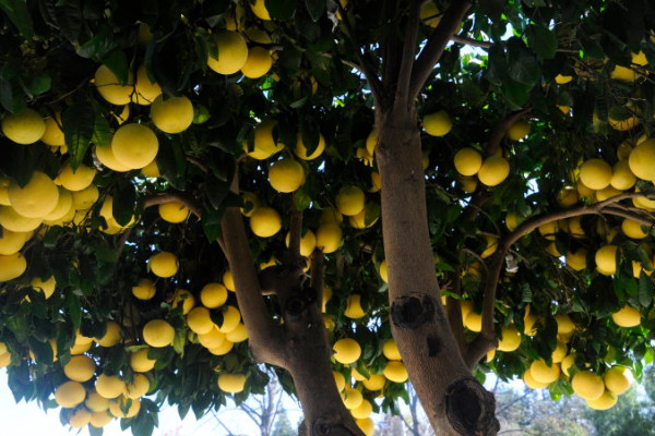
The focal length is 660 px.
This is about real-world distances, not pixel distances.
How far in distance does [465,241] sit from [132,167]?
52.0 inches

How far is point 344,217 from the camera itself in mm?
2189

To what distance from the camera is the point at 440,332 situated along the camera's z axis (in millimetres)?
1400

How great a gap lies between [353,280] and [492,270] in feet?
1.74

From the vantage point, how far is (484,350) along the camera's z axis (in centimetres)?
190

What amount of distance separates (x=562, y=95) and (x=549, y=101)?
0.04 meters

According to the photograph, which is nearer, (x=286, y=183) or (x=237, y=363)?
(x=286, y=183)

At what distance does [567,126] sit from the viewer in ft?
6.20

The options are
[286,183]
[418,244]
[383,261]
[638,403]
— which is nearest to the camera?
[418,244]

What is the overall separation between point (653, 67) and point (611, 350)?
1.44 metres

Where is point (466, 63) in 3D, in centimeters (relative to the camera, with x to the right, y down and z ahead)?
(54, -60, 260)

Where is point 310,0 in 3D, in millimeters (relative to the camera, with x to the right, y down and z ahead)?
(-29, -368, 1124)

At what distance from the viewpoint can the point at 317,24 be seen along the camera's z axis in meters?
1.30

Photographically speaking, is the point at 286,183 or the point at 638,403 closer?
the point at 286,183

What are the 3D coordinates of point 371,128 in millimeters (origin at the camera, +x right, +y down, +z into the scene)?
(134, -272, 2010)

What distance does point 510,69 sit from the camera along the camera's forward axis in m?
1.17

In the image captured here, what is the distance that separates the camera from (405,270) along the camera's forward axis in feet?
4.77

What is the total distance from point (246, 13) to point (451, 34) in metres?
0.48

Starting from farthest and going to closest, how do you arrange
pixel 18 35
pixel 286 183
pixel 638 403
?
pixel 638 403 → pixel 286 183 → pixel 18 35

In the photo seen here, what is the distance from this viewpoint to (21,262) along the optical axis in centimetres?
158

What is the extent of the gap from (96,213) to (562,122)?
1.27m

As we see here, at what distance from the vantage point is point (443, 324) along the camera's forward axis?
1425 mm
